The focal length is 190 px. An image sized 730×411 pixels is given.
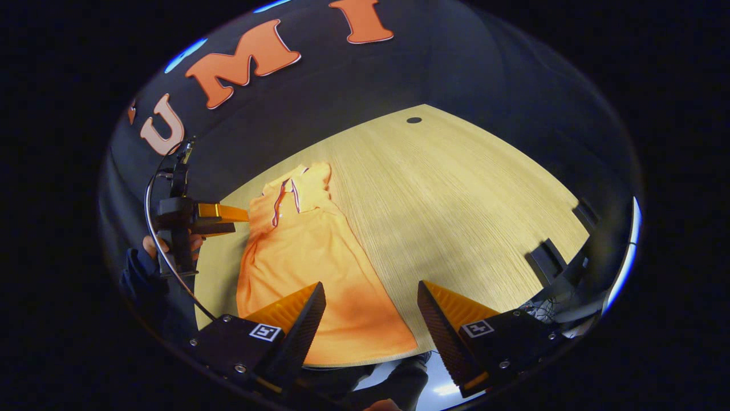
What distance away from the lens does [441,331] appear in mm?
77

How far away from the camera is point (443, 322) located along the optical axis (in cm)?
7.9

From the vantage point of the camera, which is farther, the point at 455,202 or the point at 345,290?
the point at 455,202

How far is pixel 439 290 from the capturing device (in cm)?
12.1

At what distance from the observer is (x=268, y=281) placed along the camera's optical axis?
29.9 centimetres

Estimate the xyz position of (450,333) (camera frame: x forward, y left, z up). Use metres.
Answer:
(0.067, -0.043, -0.072)

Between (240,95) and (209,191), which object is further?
(209,191)

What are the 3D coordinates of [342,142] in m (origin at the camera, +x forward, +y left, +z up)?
(0.594, 0.083, 0.264)

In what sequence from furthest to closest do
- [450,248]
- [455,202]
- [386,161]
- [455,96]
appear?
[455,96], [386,161], [455,202], [450,248]

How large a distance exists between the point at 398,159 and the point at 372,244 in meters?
0.258

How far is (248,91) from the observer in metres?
0.374

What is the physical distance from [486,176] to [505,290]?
25.1 centimetres

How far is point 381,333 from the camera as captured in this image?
20.1 cm

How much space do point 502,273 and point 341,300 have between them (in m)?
0.250

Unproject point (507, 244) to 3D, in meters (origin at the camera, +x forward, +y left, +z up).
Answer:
(0.220, -0.220, -0.061)

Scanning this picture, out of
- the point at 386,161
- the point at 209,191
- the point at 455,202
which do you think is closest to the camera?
the point at 455,202

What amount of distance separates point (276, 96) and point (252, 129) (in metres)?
0.167

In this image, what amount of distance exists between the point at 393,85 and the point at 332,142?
13.47 inches

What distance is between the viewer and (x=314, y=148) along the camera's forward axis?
2.092ft

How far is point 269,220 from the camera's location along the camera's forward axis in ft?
1.361

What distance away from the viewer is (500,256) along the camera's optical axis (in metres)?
0.215

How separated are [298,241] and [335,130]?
507mm
